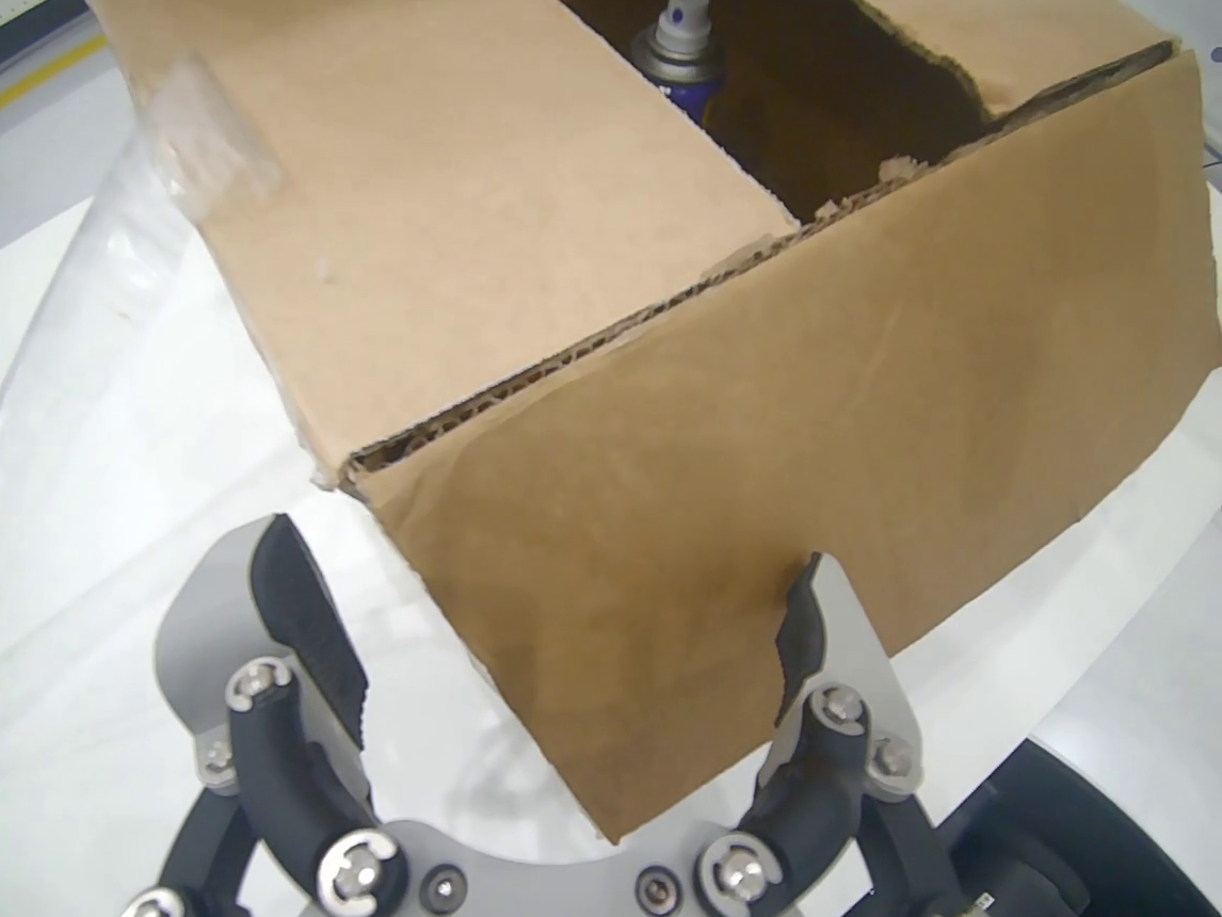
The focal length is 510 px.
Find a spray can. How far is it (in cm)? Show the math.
Position in the image: (674, 52)
Endpoints: (655, 23), (725, 76)
Size in pixels = √((725 - 655)² + (76 - 23)²) = 88 px
True size ≈ 3.7 cm
Depth = focal length · true size / size in pixels = 510 · 3.7 / 88 = 21.4 cm
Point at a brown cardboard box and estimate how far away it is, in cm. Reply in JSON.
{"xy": [608, 381], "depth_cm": 9.4}
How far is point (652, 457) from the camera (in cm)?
10.1
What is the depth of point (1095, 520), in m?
0.260
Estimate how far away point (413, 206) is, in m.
0.111
